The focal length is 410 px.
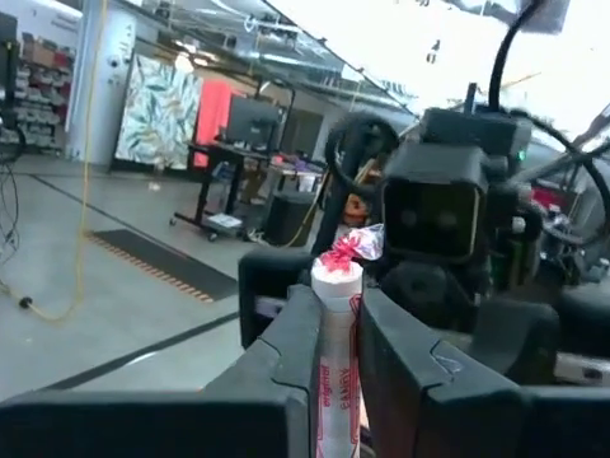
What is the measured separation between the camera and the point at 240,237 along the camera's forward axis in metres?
4.559

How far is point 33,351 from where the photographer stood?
1.913 meters

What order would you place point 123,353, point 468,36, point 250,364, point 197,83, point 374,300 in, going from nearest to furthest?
point 250,364 → point 374,300 → point 123,353 → point 468,36 → point 197,83

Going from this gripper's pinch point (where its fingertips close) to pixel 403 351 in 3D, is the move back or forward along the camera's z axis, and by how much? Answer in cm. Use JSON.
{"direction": "back", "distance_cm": 3.9}

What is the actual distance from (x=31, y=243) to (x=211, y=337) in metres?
1.653

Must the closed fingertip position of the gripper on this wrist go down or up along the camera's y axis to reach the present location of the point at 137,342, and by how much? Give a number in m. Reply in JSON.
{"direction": "down", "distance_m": 0.601}

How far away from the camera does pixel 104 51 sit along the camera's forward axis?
17.402 feet

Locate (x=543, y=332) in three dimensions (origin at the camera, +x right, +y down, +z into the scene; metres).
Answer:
(0.090, 0.039, 0.155)

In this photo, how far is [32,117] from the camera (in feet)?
16.864

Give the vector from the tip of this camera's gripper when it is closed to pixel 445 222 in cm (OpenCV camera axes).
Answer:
(5.2, -2.3, 6.9)

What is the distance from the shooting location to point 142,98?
5.656 m

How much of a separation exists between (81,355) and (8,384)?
342mm

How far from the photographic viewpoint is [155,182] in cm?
595.1

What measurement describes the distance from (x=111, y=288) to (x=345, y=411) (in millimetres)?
2940

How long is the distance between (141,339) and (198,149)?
8.018ft

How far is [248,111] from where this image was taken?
4085mm

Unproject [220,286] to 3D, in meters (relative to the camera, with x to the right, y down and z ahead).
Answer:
(-0.665, 0.455, 3.231)

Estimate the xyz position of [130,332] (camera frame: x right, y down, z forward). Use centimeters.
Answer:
(-98.5, 58.4, 229.6)

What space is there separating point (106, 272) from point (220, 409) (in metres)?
3.207

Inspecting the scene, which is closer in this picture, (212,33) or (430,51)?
(430,51)

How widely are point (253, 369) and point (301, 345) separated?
0.038 feet

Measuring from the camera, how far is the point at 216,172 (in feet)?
14.731

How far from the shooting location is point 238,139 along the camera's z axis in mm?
4110

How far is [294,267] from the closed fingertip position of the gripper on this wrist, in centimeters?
9.6

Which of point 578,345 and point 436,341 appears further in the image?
point 578,345

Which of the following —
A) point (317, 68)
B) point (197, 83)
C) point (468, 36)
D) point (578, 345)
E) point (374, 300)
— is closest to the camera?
point (374, 300)

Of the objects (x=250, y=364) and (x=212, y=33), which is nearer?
(x=250, y=364)
